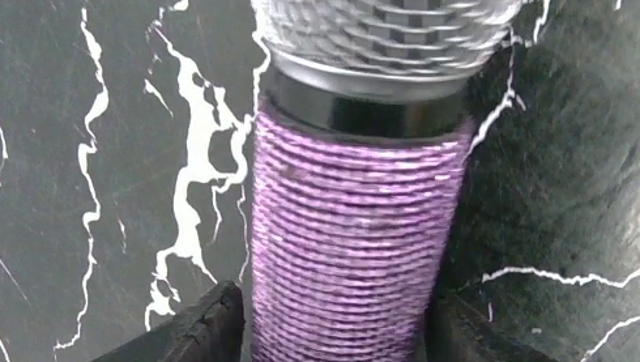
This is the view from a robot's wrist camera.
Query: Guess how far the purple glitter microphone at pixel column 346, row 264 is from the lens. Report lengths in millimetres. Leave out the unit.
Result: 108
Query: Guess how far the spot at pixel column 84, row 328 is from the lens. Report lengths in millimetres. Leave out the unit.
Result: 213
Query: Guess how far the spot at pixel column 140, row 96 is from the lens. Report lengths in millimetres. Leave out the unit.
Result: 161
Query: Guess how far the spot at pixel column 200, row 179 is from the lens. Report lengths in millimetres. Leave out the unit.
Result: 164
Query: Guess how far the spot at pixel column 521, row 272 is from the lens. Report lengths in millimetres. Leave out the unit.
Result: 136
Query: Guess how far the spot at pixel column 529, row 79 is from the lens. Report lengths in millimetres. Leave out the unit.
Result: 120
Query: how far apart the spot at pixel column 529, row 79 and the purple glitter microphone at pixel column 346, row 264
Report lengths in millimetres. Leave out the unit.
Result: 56
